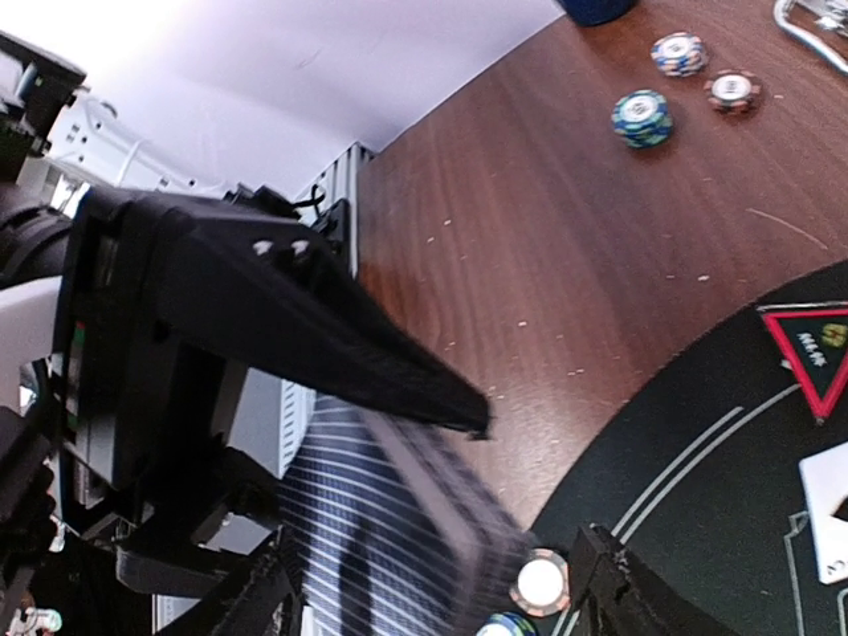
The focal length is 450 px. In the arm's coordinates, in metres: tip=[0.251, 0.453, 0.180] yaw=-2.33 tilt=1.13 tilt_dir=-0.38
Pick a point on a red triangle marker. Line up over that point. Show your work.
Red triangle marker: pixel (815, 351)
Where the gripper would land: (437, 555)
Error right in the picture ≈ 0.120 m
Error up in the picture ≈ 0.068 m
Picture right, in the arm's axes = (cos(yaw), sin(yaw)) = (cos(-2.33), sin(-2.33)) = (-0.688, -0.725)
Picture up, in the arm's axes = (-sin(yaw), cos(yaw)) = (0.725, -0.688)
Move = error right × picture right + error up × picture up = 0.120 × (-0.688, -0.725) + 0.068 × (0.725, -0.688) = (-0.033, -0.134) m
New position = tip + move = (0.251, 0.453) + (-0.033, -0.134) = (0.218, 0.319) m
Length of the move = √((-0.033)² + (-0.134)²) = 0.138 m
Lined up already (within 0.02 m)? 0.138 ≥ 0.02, so no
